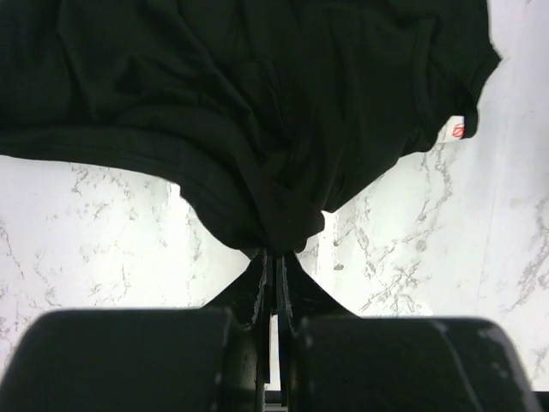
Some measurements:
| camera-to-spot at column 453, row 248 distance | 36.4 centimeters |
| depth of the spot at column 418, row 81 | 31.9 centimeters |
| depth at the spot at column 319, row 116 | 31.1 centimeters |
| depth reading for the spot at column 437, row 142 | 34.6 centimeters |
